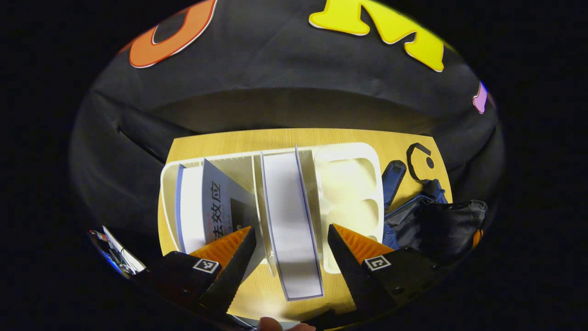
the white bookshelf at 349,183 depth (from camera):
6 inches.
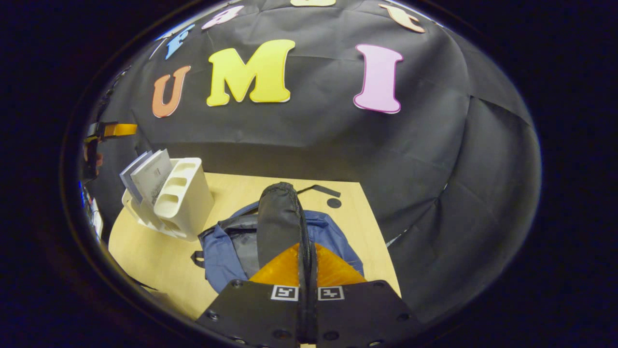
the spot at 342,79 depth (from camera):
15 inches.
